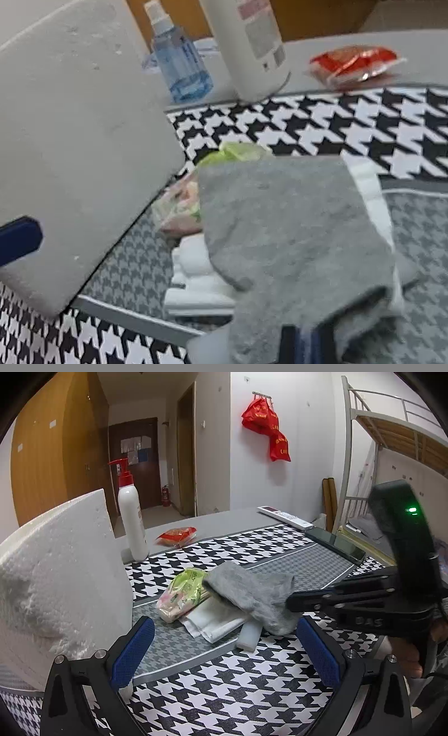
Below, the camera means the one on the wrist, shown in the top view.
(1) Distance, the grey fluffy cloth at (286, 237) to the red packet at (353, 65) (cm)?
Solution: Approx. 20.3 centimeters
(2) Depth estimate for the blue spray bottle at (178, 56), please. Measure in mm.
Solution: Approx. 401 millimeters
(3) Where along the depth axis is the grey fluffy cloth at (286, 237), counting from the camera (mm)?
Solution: Approx. 152 millimeters
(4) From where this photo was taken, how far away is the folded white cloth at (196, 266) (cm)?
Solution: Approx. 19.2 centimeters
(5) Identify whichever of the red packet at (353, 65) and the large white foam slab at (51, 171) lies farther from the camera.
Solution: The red packet
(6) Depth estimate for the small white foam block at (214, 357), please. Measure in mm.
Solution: Approx. 147 millimeters
